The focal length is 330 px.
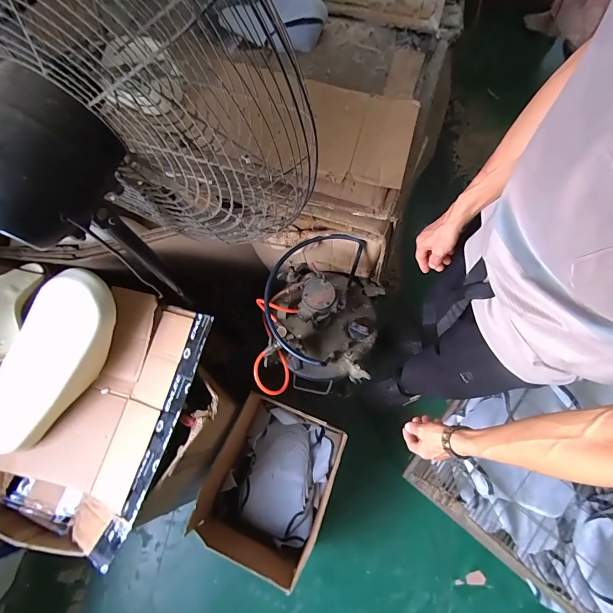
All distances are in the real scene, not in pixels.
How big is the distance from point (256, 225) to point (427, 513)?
1232 mm

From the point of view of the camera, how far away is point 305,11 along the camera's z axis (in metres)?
0.932

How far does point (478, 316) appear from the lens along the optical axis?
19.63 inches

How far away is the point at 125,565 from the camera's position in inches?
46.67

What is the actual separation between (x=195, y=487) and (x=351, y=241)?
2.792ft

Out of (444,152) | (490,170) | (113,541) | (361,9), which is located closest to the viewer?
(490,170)

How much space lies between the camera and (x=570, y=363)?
395 mm

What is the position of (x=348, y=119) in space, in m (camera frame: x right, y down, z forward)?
(0.100, -0.441, 0.796)

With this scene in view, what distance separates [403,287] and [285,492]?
905 mm

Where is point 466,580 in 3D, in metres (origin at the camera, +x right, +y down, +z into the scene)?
(0.541, 0.922, 1.091)

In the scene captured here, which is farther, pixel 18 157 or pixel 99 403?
pixel 99 403

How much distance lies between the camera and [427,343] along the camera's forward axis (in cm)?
131.5

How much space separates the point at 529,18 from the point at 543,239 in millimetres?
2429

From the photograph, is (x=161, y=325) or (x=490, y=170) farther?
(x=161, y=325)

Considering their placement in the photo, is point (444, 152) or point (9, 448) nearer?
point (9, 448)

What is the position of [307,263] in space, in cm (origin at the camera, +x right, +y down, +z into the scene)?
(0.5, -13.2, 102.5)

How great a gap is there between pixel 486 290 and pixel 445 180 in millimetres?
1443

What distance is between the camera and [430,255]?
663 mm

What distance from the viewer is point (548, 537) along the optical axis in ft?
2.417

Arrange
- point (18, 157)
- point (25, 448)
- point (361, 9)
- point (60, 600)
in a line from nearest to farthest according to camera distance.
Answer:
point (18, 157) < point (25, 448) < point (361, 9) < point (60, 600)

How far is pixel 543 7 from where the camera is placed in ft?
6.268

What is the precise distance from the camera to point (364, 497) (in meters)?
1.232

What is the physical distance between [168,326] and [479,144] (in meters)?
1.704
